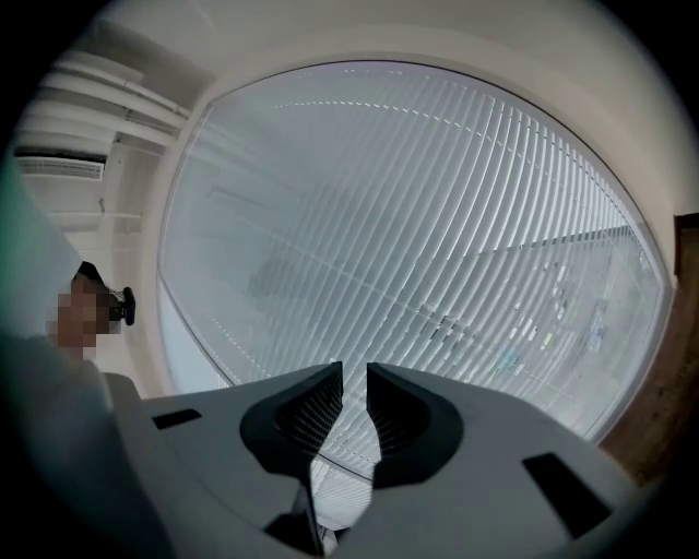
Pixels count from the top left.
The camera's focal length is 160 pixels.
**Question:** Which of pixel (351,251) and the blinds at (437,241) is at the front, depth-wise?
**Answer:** Closer: the blinds at (437,241)

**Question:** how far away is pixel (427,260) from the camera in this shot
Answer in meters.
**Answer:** The depth is 0.249 m.

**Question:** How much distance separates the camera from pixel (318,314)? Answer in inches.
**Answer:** Around 12.4 in.

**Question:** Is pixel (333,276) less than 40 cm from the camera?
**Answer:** Yes.

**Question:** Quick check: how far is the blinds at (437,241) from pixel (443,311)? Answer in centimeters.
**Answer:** Around 11.4 cm, point to point.

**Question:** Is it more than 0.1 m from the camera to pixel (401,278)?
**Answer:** Yes.

